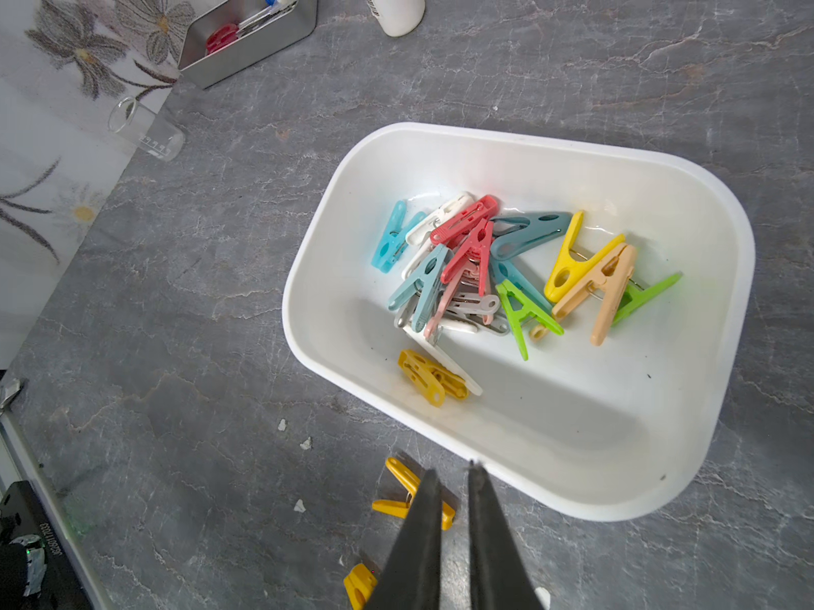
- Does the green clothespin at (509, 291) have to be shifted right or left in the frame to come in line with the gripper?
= left
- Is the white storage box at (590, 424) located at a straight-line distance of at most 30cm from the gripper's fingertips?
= yes
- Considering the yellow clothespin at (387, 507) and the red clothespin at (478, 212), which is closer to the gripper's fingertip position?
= yellow clothespin
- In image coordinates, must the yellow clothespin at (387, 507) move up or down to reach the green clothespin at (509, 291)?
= up
